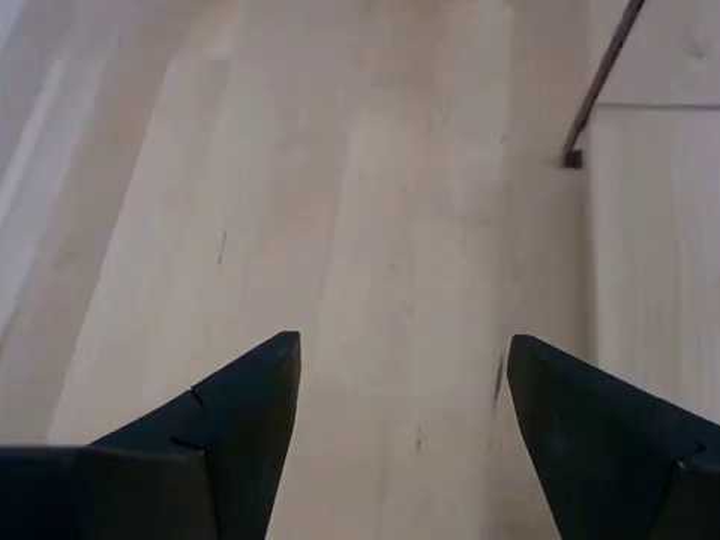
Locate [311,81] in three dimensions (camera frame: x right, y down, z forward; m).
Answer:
(-0.033, -0.126, 0.326)

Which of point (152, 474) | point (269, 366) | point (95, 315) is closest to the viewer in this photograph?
point (152, 474)

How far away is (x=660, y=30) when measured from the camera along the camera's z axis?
0.30 m

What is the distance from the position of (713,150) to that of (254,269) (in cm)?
24.3

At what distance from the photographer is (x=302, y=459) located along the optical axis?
24.7 centimetres

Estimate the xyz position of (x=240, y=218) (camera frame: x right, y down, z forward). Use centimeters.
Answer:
(-7.3, -3.2, 29.8)

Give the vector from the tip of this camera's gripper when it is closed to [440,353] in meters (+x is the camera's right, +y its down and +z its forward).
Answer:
(0.032, 0.024, 0.147)

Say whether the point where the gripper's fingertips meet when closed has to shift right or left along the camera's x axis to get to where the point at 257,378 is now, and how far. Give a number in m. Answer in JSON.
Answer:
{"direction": "left", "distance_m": 0.028}

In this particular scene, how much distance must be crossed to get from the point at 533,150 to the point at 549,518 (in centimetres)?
19.9

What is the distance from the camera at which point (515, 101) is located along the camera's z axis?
0.986 ft

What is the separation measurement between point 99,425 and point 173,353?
0.06m

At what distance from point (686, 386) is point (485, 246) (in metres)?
0.12

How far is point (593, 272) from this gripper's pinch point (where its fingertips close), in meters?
0.14

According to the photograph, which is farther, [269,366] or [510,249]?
[510,249]

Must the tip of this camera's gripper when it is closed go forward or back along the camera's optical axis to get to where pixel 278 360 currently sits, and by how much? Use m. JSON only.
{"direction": "back", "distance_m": 0.021}

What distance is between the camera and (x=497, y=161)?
0.29 metres

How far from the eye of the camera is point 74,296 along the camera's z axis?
295 mm

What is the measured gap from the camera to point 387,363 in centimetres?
25.8

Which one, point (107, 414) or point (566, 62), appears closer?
point (107, 414)

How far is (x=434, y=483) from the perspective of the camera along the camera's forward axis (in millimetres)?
235

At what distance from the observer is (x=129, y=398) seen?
0.27 meters

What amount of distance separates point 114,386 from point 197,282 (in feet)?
0.24

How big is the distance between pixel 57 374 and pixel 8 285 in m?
0.07

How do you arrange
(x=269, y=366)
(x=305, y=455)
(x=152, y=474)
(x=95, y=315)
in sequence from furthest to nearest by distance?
(x=95, y=315) → (x=305, y=455) → (x=269, y=366) → (x=152, y=474)

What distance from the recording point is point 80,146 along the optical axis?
333mm

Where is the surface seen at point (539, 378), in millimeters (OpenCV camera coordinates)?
(33, 20, 89)
